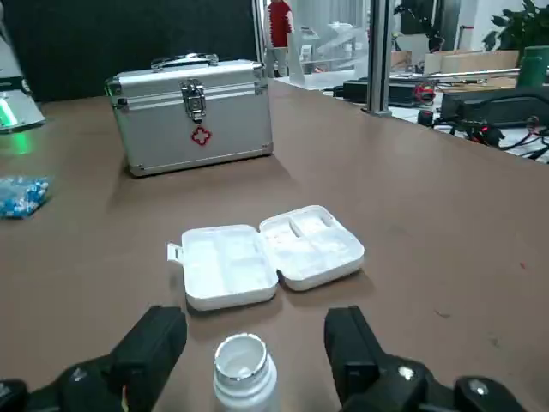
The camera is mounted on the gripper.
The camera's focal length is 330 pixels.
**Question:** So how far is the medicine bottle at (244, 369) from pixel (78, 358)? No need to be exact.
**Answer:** 14 centimetres

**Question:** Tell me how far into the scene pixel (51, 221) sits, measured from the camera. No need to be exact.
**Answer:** 44 centimetres

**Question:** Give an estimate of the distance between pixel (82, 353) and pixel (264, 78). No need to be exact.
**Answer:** 46 centimetres

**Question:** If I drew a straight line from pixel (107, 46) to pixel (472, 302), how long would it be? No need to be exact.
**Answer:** 181 centimetres

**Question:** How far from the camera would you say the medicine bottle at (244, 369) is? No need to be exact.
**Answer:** 17 centimetres

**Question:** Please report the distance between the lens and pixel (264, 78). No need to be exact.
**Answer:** 54 centimetres

